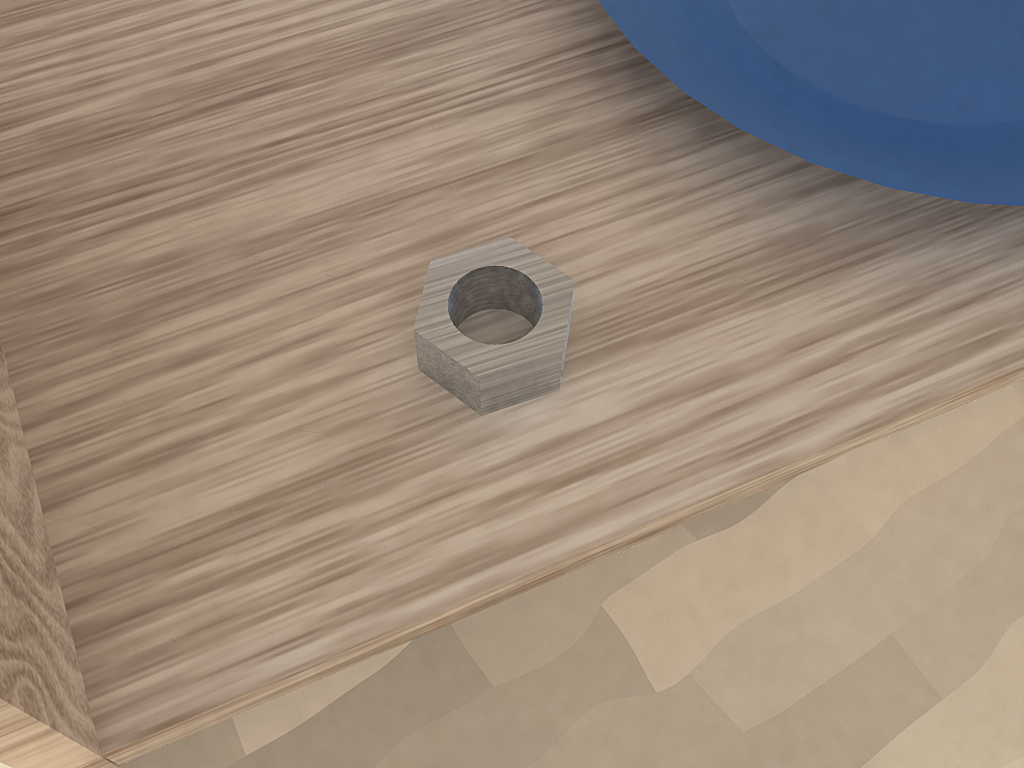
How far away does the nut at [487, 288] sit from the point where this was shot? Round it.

0.24 meters

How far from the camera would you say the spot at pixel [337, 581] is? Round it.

0.21 meters

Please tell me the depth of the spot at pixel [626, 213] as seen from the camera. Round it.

0.26 meters

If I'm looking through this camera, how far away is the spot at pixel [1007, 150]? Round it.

0.26 meters

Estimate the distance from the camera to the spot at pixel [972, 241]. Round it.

0.26 meters

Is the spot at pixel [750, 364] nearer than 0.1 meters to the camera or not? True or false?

False

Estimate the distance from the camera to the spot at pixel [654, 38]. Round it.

0.26 meters

